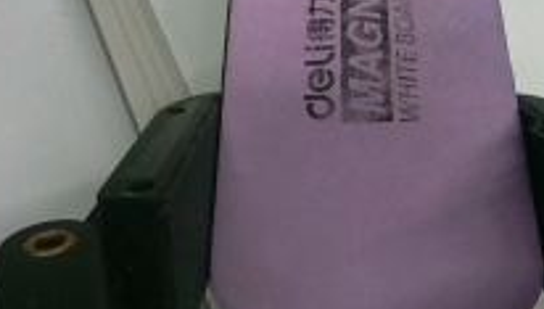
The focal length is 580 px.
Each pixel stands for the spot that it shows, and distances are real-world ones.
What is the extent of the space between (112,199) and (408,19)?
6.0cm

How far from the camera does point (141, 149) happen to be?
0.087 metres

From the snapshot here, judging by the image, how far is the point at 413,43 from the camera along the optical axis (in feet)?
0.323

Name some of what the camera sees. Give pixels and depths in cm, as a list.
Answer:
- purple eraser (373,67): 9.8 cm

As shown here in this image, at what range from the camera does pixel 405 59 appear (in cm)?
9.8

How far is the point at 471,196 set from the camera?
8.9 centimetres

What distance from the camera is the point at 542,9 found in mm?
201

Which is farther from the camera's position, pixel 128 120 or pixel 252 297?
pixel 128 120

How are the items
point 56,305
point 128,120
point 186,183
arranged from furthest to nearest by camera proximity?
1. point 128,120
2. point 186,183
3. point 56,305

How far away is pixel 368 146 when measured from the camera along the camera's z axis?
0.307ft

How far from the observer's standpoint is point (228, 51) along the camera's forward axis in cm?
10.5

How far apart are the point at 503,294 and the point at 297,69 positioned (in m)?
0.049

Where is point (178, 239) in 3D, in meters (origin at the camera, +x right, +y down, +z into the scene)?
(-0.012, 0.011, 0.078)

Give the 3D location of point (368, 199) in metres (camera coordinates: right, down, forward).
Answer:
(0.015, 0.007, 0.091)

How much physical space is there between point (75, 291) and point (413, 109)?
5.9 cm

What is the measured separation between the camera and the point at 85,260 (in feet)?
0.222

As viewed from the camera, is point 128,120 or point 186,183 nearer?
point 186,183
